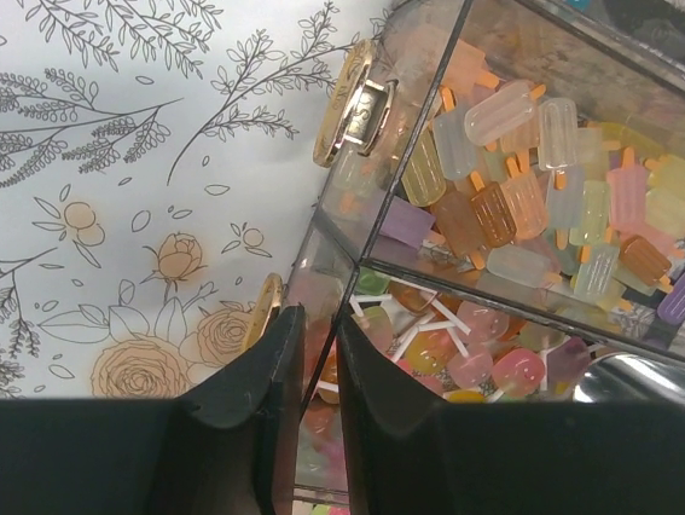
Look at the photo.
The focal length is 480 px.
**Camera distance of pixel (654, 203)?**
7.6 in.

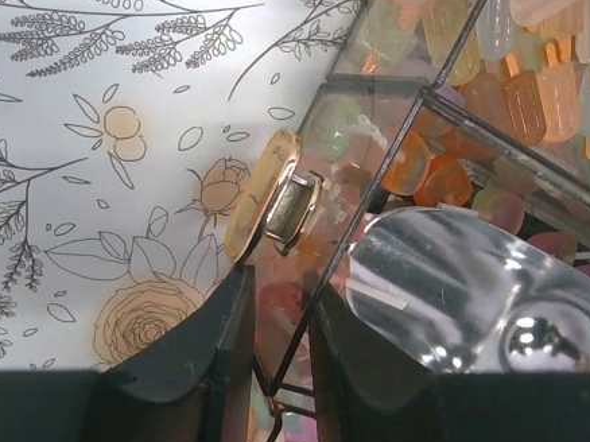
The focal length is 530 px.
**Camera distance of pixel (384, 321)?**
7.2 in.

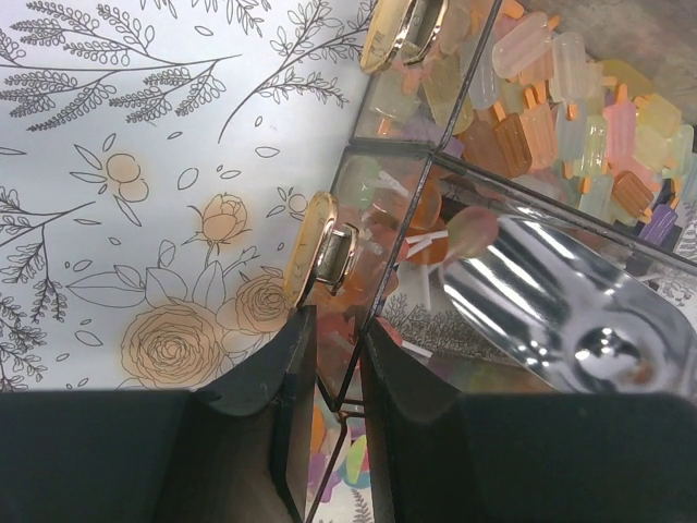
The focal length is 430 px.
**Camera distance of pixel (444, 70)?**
5.7 in.

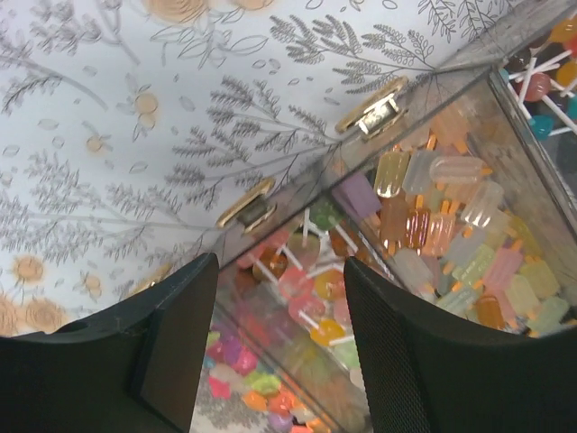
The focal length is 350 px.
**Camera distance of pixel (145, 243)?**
9.3 in.

